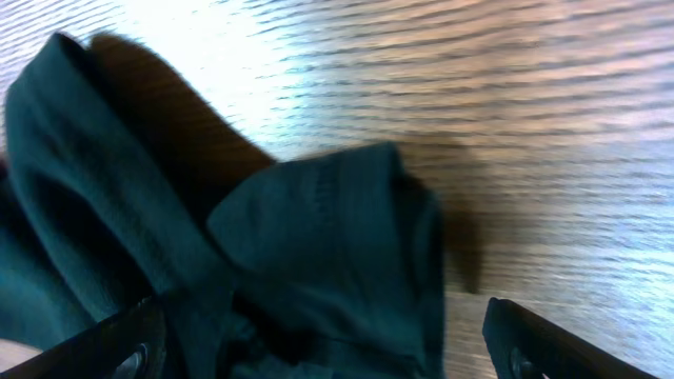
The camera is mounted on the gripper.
Distance of the cloth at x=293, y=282 from the gripper fingertips?
0.7 inches
